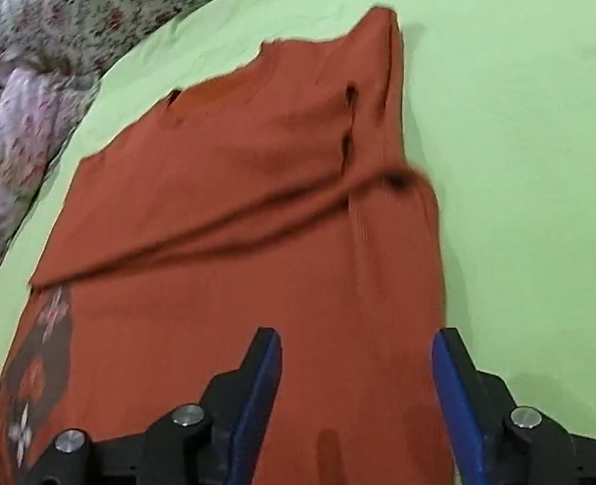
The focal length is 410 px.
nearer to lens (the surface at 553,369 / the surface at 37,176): The surface at 553,369
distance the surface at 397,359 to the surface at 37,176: 75.1 cm
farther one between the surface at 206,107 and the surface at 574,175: The surface at 206,107
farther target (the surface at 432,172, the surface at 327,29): The surface at 327,29
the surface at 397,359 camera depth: 15.3 cm
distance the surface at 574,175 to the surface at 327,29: 33.3 cm
